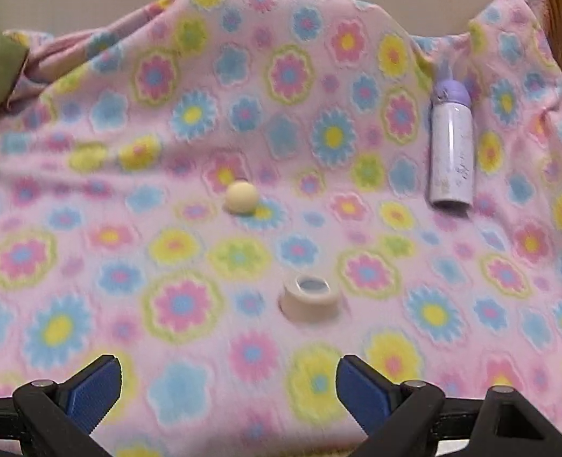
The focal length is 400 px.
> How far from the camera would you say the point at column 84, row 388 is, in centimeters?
Close to 10.4 cm.
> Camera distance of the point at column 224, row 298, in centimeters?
34.4 cm, roughly.
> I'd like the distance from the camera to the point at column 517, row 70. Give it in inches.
Looks like 19.6 in.
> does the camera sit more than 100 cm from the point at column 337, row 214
No
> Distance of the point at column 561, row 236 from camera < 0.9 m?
Yes
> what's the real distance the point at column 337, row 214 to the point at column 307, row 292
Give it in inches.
About 7.3 in, straight-line.
